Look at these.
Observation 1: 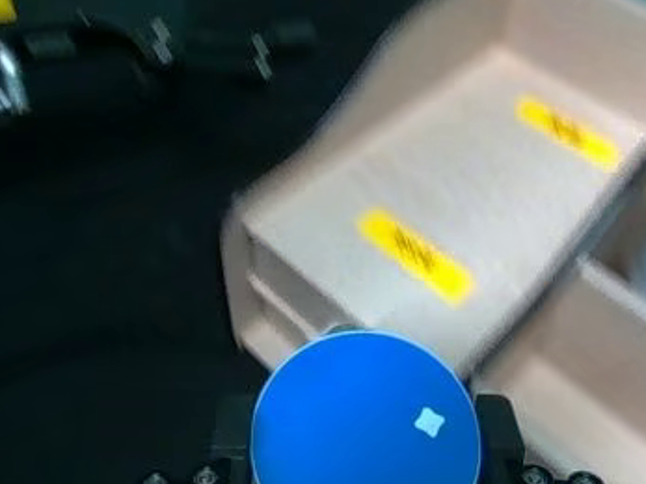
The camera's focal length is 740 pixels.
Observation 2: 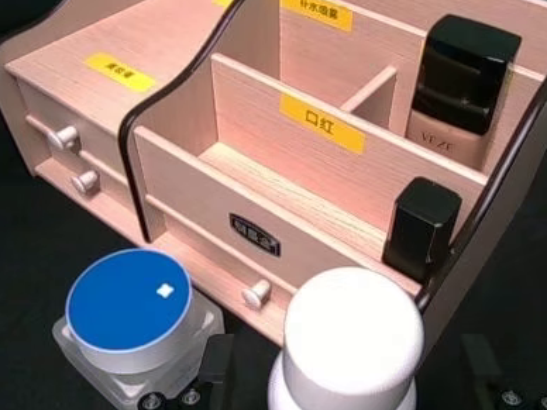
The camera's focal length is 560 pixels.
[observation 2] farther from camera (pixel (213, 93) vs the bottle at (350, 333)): pixel (213, 93)
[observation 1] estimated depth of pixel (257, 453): 15 cm
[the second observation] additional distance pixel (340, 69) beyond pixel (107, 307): 7 cm
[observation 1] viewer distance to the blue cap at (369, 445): 15 cm
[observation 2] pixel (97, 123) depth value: 29 cm
